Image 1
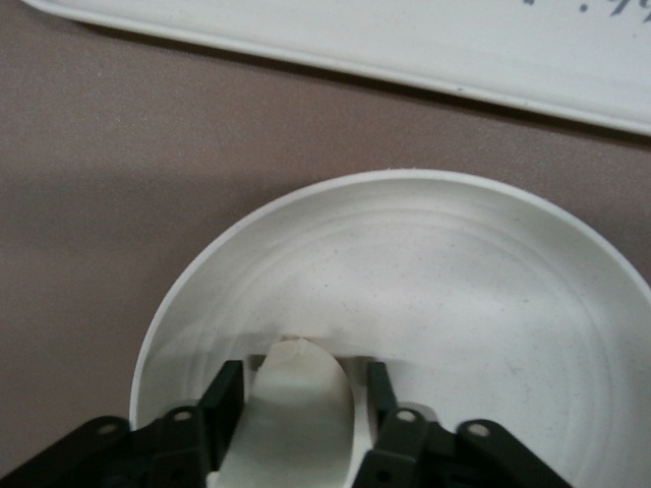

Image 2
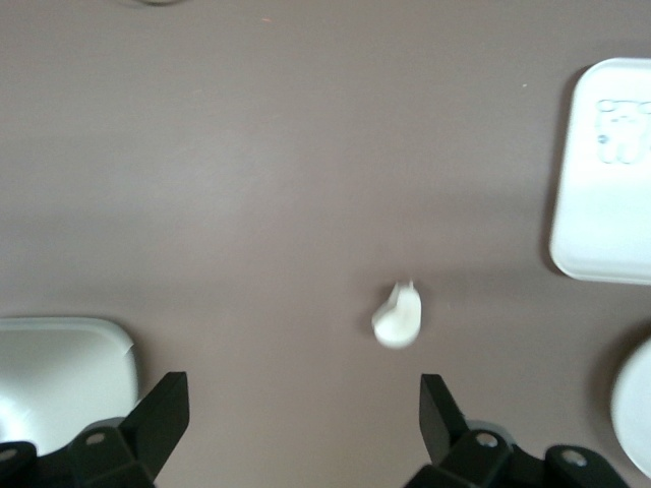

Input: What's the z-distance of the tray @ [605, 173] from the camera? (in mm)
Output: 407 millimeters
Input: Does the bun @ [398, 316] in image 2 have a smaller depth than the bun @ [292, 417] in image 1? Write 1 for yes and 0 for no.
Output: 0
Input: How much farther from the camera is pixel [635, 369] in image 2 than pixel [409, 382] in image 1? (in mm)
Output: 273 millimeters
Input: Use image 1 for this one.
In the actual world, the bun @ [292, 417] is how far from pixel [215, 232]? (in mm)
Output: 75 millimeters
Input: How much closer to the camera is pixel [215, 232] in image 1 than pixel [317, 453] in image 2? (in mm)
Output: 328 millimeters
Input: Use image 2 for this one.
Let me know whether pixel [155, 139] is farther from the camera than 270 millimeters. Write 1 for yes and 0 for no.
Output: 1
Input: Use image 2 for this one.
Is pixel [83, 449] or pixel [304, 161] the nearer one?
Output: pixel [83, 449]
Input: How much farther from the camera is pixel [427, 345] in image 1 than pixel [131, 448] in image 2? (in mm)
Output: 43 millimeters
